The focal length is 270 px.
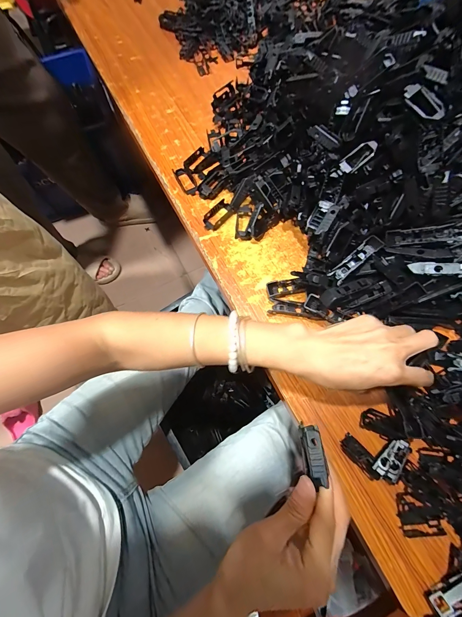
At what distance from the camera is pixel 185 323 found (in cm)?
26.9

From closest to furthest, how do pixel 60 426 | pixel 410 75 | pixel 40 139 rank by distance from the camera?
pixel 410 75, pixel 60 426, pixel 40 139

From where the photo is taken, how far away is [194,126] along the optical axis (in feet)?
1.465

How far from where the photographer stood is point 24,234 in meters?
0.446

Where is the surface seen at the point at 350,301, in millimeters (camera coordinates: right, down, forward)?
(142, -8, 321)

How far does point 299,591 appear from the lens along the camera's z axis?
0.597 feet

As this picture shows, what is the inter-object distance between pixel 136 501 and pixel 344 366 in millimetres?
358

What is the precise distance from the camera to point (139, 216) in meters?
1.054

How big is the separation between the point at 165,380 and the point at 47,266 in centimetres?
30.8

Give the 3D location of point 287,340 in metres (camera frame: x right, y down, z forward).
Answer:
(0.054, 0.030, 0.259)

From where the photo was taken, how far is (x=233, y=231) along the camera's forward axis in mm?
381

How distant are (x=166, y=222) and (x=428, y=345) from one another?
3.239ft

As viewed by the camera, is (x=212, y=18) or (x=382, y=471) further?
(x=212, y=18)

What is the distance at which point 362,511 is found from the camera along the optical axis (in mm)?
271

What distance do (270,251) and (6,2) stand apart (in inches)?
60.93

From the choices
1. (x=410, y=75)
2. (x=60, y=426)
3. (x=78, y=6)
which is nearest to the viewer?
(x=410, y=75)

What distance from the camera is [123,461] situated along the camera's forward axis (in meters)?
0.413

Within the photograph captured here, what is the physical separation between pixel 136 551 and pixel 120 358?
252 millimetres

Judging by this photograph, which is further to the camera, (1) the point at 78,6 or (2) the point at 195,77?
(1) the point at 78,6

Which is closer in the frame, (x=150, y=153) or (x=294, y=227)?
(x=294, y=227)

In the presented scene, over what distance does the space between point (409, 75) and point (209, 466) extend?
53.4cm

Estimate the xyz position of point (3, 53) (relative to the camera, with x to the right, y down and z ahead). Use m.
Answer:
(-0.427, -0.477, 0.506)

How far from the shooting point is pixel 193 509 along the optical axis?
0.356 metres
